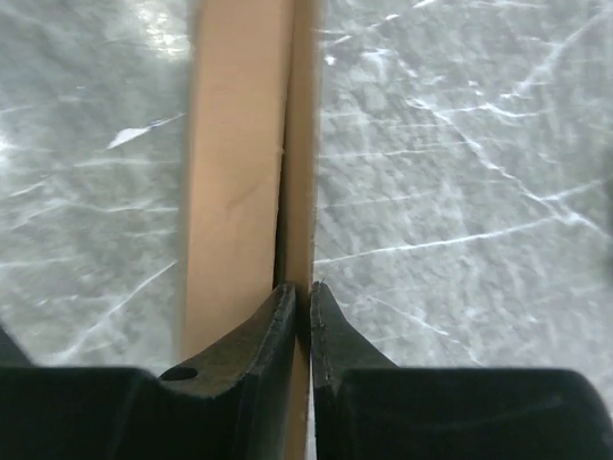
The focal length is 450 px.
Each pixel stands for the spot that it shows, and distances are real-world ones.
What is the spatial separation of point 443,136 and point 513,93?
0.253ft

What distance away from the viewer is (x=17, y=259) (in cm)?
25.8

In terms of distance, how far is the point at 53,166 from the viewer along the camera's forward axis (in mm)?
256

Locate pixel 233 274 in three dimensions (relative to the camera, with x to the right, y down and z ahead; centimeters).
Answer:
(-2.7, 1.6, 16.6)

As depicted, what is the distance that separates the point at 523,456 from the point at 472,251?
371mm

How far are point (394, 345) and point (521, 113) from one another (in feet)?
0.728

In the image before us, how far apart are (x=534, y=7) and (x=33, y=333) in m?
0.431

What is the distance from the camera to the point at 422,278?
36.4 cm

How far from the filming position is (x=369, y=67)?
313 millimetres

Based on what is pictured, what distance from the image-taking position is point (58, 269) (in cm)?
26.7

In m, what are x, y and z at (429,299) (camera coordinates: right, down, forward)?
(0.103, 0.058, 0.370)

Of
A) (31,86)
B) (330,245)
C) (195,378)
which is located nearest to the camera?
(195,378)

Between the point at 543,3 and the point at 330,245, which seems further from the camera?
the point at 543,3

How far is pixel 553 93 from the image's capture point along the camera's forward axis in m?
0.378

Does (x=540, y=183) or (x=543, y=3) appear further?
(x=540, y=183)

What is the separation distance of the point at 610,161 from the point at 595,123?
45 mm

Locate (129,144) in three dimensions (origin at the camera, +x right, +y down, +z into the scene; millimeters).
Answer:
(-105, -51, 268)

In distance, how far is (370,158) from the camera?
1.071ft

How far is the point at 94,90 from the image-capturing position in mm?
256

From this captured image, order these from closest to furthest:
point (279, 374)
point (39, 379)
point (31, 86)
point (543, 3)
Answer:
1. point (39, 379)
2. point (279, 374)
3. point (31, 86)
4. point (543, 3)

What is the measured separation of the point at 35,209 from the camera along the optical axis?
25.7 centimetres

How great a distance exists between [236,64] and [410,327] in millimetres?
277

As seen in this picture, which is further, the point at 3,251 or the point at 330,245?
the point at 330,245
